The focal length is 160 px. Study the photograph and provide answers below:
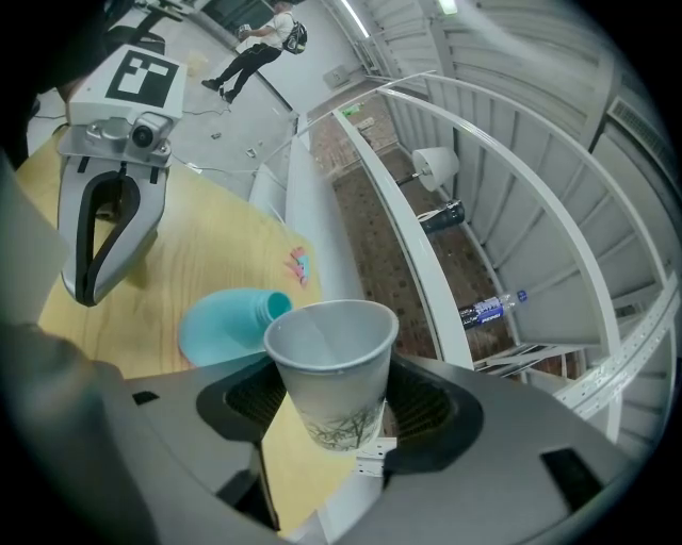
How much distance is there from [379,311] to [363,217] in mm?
1322

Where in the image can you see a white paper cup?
[330,373]

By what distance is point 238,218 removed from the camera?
26.3 centimetres

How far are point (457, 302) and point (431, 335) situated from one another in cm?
24.4

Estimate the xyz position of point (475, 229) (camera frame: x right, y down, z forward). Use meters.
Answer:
(0.804, -0.259, 0.754)

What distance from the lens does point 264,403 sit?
0.067 metres

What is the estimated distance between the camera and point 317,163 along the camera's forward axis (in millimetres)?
1365

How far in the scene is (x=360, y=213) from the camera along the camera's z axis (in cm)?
133.2

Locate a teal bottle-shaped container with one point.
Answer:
(221, 326)

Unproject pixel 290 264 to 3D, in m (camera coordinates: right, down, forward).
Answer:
(-0.106, -0.020, 0.350)

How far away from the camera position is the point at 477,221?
2.287 ft

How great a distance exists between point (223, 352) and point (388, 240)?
116.1cm

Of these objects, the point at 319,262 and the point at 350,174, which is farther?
the point at 350,174

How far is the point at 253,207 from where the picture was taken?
30.8cm

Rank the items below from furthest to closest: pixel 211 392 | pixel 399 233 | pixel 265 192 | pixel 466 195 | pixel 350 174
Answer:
1. pixel 350 174
2. pixel 265 192
3. pixel 399 233
4. pixel 466 195
5. pixel 211 392

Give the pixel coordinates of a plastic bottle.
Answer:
[489,312]

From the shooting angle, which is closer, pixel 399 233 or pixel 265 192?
pixel 399 233

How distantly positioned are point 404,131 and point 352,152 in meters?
0.845

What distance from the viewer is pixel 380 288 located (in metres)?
1.044

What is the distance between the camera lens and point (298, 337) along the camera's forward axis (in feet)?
0.311
